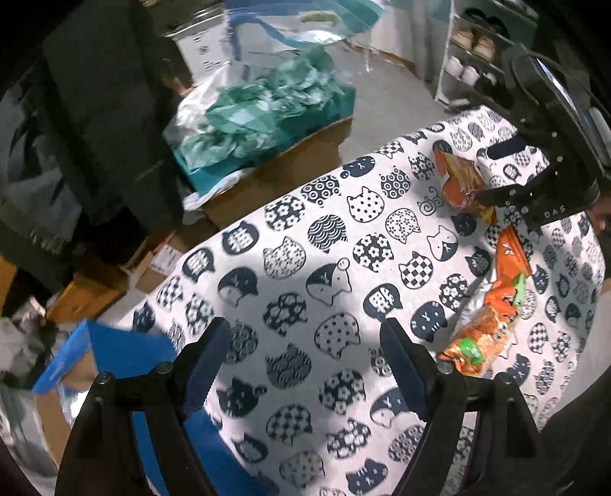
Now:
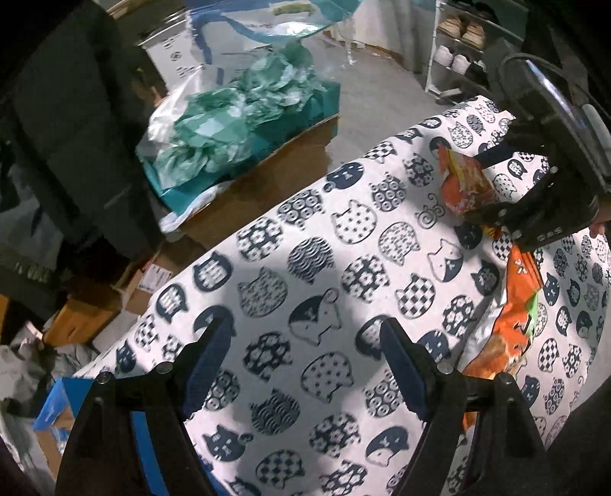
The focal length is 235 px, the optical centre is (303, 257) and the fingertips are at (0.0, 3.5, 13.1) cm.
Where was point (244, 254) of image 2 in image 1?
[270, 224]
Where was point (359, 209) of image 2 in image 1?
[369, 194]
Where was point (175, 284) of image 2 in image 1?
[204, 248]
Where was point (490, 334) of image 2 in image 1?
[481, 305]
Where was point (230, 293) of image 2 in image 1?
[255, 257]
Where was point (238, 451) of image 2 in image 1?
[251, 405]
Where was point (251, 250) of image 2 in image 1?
[277, 221]
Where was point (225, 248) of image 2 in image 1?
[253, 218]
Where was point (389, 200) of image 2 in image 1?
[395, 189]
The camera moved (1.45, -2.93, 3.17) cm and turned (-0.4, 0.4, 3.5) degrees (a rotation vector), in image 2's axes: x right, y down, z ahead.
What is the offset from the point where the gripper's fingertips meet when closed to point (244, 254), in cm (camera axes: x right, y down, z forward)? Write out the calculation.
Same point in image 1: (270, 224)
Lens distortion: small
Without the rotation = (270, 224) rotated by (0.4, -0.4, -3.5) degrees = (266, 224)
Shift in y = 224 − 254 = -30 px
Pixels from centre = 224 − 257 = -33 px
Depth = (focal length × move down − pixels from centre × move ahead) / shift = (235 × (-2.93) − (-33) × 3.17) / (-30) = (-688.55 − (-104.61)) / (-30) = -583.94 / (-30) = 19.5 cm
Right of the camera = (x − centre x) × depth / focal length = (244 − 303) × 19.5 / 235 = -4.9 cm
Down from the camera = (y − centre y) × depth / focal length = (254 − 257) × 19.5 / 235 = -0.2 cm
Offset = (right, down, depth) − fingertips = (-4.9, -0.2, 19.5) − (0.0, 3.5, 13.1) = (-4.9, -3.7, 6.4) cm
Between the fingers? no
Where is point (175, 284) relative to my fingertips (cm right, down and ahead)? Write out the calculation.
Same point in image 1: (204, 248)
Lens distortion: too large to triangulate
Depth by eye ≈ 19.2 cm
Right of the camera ≈ -11.8 cm
Down from the camera ≈ 2.5 cm
Offset = (right, down, depth) − fingertips = (-11.8, 2.5, 19.2) − (0.0, 3.5, 13.1) = (-11.8, -1.0, 6.1) cm
Between the fingers? no
